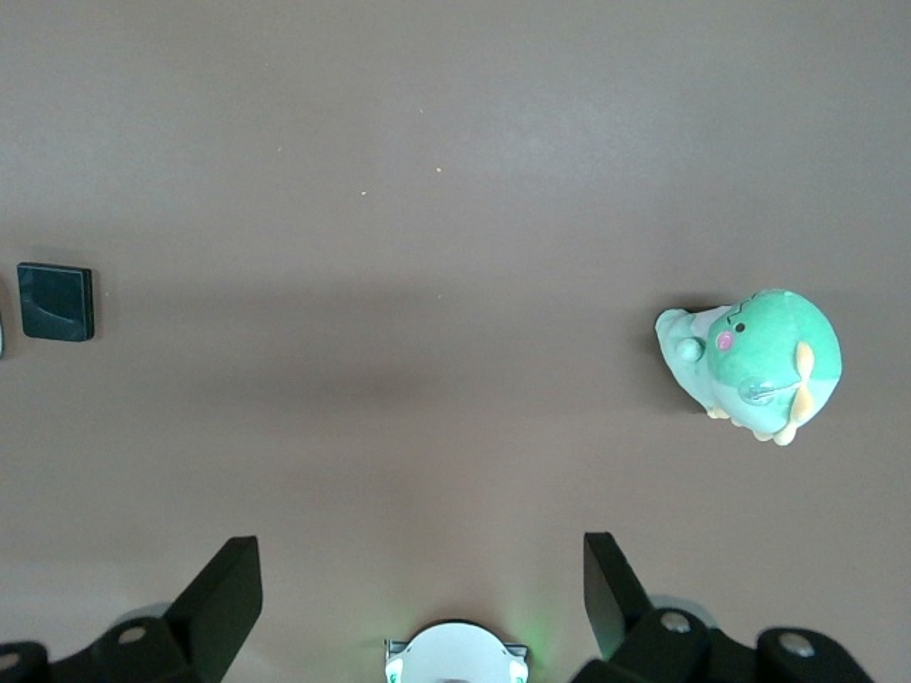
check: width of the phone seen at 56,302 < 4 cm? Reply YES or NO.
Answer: NO
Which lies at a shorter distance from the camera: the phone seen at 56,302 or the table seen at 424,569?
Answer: It looks like the phone is nearer.
